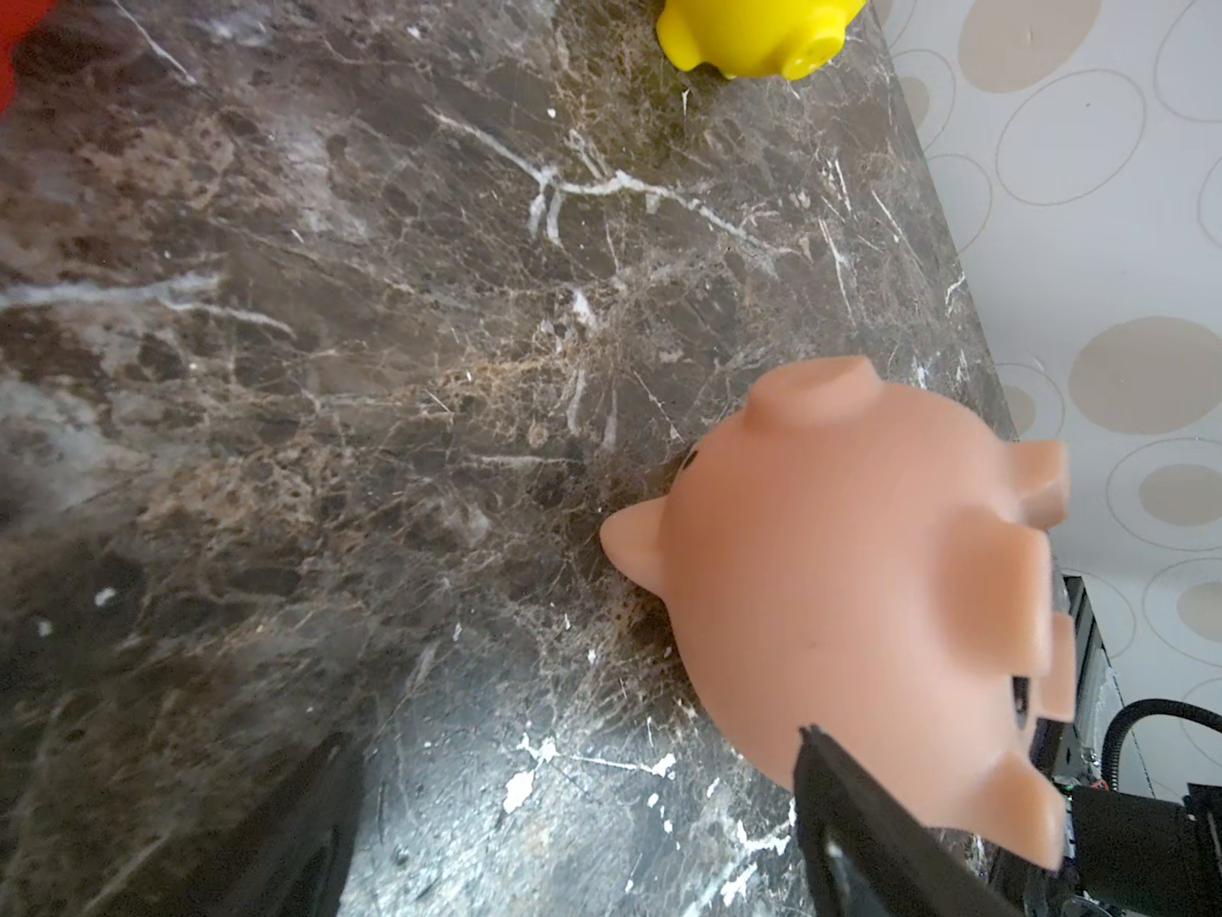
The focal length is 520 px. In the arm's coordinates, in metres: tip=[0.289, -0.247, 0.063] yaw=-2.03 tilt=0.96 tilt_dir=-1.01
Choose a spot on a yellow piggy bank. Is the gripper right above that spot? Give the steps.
Yellow piggy bank: at (752, 36)
Where the gripper would land: (454, 727)
Offset right in the image ≈ 0.106 m
Offset up in the image ≈ 0.270 m
Image right, in the arm's axes = (cos(yaw), sin(yaw)) = (cos(-2.03), sin(-2.03)) = (-0.443, -0.896)
Image up, in the arm's axes = (-sin(yaw), cos(yaw)) = (0.896, -0.443)
Move = offset right · image right + offset up · image up = 0.106 · (-0.443, -0.896) + 0.270 · (0.896, -0.443) = (0.195, -0.215) m
New position = tip + move = (0.289, -0.247) + (0.195, -0.215) = (0.484, -0.462) m
Distance to move = √(0.195² + (-0.215)²) = 0.290 m
Lined up (within 0.02 m)? 0.290 ≥ 0.02, so no
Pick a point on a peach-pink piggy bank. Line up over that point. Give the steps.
Peach-pink piggy bank: at (840, 549)
Where the gripper would land: (454, 727)
Offset right in the image ≈ 0.053 m
Offset up in the image ≈ 0.037 m
Image right, in the arm's axes = (cos(yaw), sin(yaw)) = (cos(-2.03), sin(-2.03)) = (-0.443, -0.896)
Image up, in the arm's axes = (-sin(yaw), cos(yaw)) = (0.896, -0.443)
Move = offset right · image right + offset up · image up = 0.053 · (-0.443, -0.896) + 0.037 · (0.896, -0.443) = (0.010, -0.064) m
New position = tip + move = (0.289, -0.247) + (0.010, -0.064) = (0.299, -0.311) m
Distance to move = √(0.010² + (-0.064)²) = 0.065 m
Lined up to begin with (within 0.02 m)? 0.065 ≥ 0.02, so no
